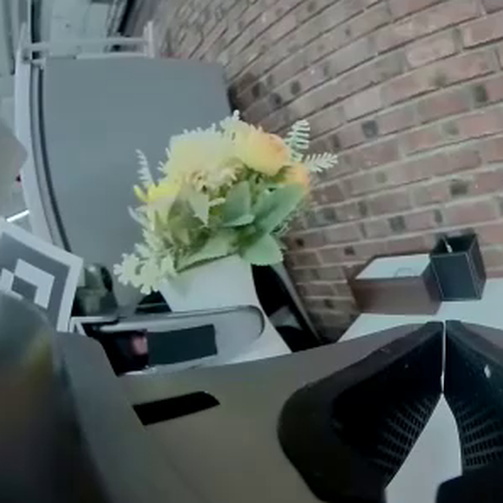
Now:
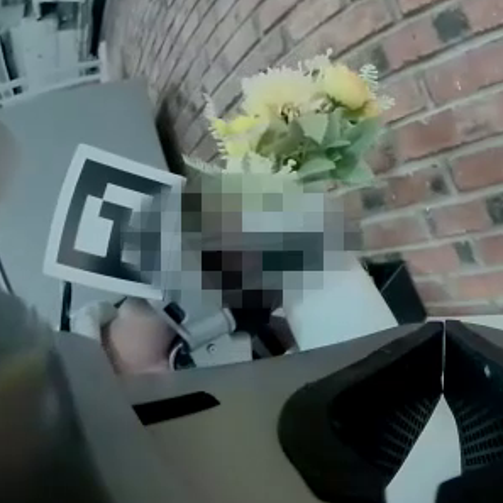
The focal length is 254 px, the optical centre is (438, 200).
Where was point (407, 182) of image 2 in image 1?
[488, 176]
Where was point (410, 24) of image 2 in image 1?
out of view
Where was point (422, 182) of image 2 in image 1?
[500, 177]
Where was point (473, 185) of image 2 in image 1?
out of view
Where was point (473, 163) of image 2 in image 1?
out of view
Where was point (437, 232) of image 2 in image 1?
out of view
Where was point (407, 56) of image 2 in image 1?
[501, 95]
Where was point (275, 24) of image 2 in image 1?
[392, 49]
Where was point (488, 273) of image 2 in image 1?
out of view
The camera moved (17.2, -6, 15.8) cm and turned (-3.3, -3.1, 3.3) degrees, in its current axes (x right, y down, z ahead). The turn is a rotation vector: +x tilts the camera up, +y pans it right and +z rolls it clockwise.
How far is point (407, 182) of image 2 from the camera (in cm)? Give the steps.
Same point in image 1: (488, 176)
Lens distortion: small
With the camera's turn undone = (488, 176) rotated by (3.3, 3.1, -3.3) degrees = (501, 157)
Parallax in x = 501 - 407 = 94 px
Pixels from centre = 501 - 438 = 63 px
Depth = (focal length * move right - pixels from centre * move ahead) / parallax = (254 * 17.2 - 63 * 15.8) / 94 = (4368.8 - 995.4) / 94 = 3373.4 / 94 = 35.9 cm
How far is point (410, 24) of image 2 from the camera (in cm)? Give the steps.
Same point in image 1: out of view, so can't triangulate
Estimated depth: about 27.4 cm
